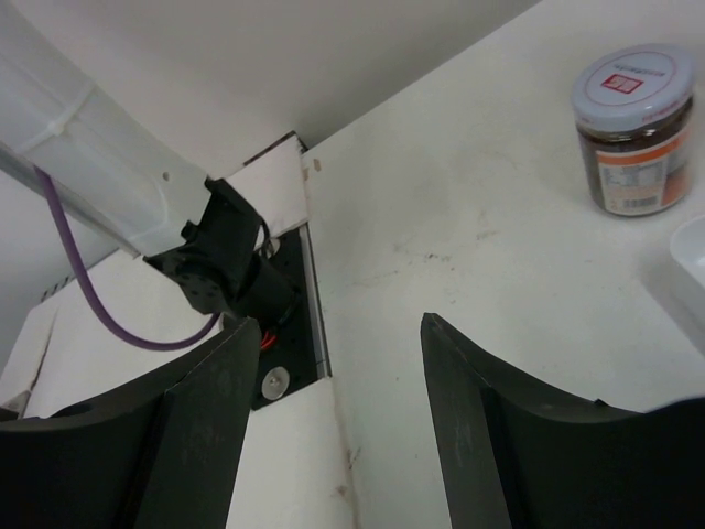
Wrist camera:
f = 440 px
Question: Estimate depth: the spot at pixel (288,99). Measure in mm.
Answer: 596

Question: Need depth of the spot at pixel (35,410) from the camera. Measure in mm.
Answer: 595

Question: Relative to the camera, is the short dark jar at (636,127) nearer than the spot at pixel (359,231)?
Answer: Yes

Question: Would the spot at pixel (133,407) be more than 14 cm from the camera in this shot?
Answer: No

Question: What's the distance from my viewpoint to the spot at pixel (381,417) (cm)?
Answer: 32

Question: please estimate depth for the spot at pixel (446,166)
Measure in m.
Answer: 0.43

